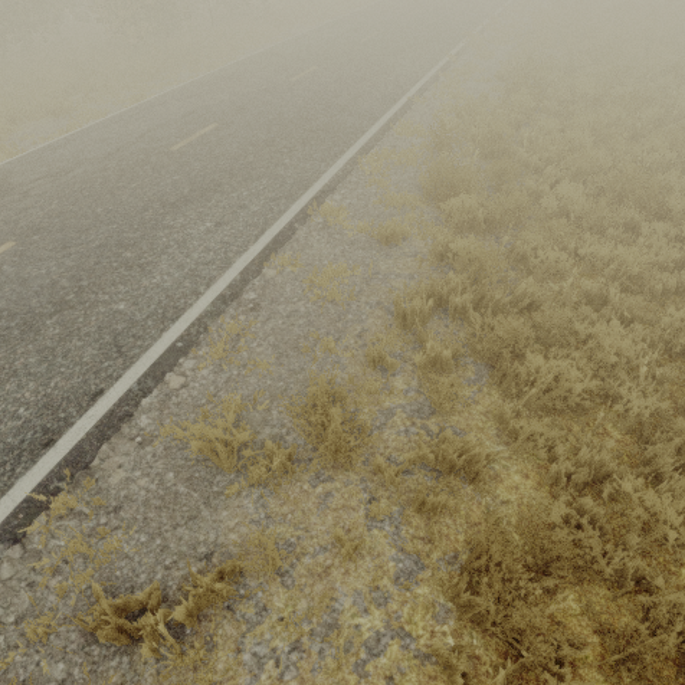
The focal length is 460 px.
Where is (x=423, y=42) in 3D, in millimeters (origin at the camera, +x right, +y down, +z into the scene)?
(2938, -10810, 17803)

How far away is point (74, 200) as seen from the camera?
830 centimetres

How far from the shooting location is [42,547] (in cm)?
360

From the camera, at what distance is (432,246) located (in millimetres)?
6622

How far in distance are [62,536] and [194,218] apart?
5384 millimetres

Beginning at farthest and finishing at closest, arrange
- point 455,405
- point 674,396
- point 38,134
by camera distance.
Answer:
point 38,134
point 674,396
point 455,405

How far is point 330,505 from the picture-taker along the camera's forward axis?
3876 millimetres

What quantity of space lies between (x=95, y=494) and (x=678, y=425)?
5245mm

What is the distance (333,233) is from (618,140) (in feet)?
20.5

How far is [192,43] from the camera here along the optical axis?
779 inches

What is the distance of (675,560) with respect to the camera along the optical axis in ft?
11.6

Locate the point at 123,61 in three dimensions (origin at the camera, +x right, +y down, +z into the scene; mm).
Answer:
(-7981, -10101, 17499)

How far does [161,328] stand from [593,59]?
52.3 feet

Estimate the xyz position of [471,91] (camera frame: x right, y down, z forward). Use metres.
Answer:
(3.56, -6.90, 13.50)

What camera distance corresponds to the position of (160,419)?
4687mm

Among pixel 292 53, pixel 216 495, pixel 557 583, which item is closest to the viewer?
pixel 557 583

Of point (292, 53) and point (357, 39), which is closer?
point (292, 53)

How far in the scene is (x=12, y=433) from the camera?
4.37 meters

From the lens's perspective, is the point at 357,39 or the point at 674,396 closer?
the point at 674,396

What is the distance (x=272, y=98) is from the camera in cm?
1279

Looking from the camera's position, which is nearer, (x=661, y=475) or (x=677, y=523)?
(x=677, y=523)

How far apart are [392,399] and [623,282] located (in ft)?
12.4

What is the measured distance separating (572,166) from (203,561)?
883 centimetres
